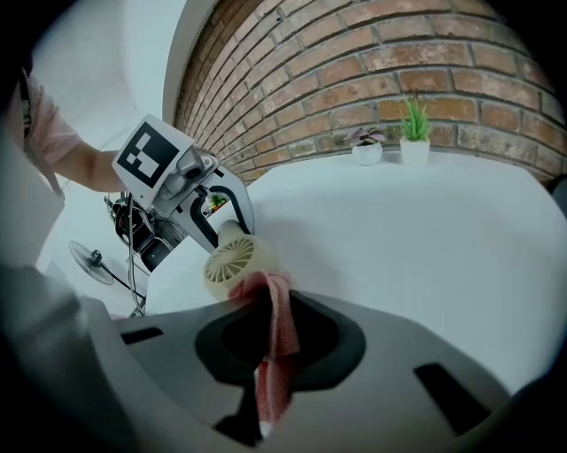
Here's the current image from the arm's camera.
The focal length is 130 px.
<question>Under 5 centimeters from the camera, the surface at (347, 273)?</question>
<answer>no</answer>
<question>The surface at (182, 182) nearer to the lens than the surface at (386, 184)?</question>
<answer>yes</answer>
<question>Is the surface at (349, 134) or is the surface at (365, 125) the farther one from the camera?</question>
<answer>the surface at (349, 134)</answer>
